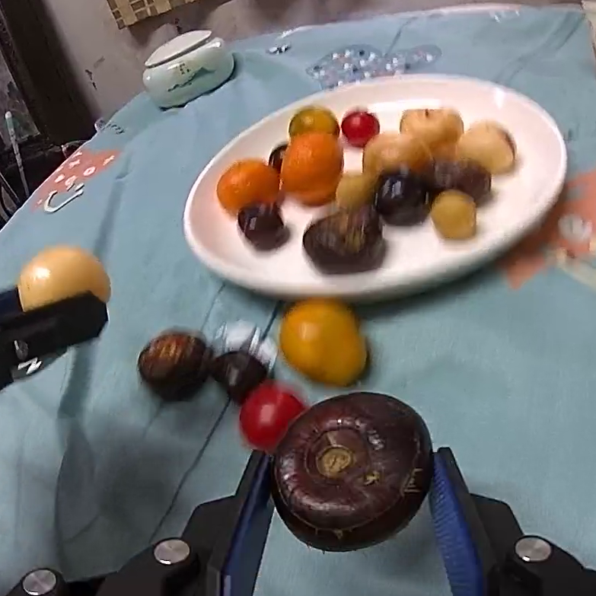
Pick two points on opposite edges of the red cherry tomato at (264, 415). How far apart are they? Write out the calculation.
True size: about 2.9 cm
Edge pixels: (245, 442), (287, 387)
Apparent size = sqrt((287 - 245)^2 + (442 - 387)^2) = 69 px
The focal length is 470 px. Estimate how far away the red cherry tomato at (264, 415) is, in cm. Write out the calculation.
Distance = focal length * true size / apparent size = 470 * 2.9 / 69 = 19.8 cm
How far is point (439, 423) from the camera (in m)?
0.194
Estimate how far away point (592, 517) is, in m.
0.151
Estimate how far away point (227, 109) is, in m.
0.489
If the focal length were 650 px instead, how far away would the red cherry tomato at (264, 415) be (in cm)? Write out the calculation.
Distance = focal length * true size / apparent size = 650 * 2.9 / 69 = 27.3 cm
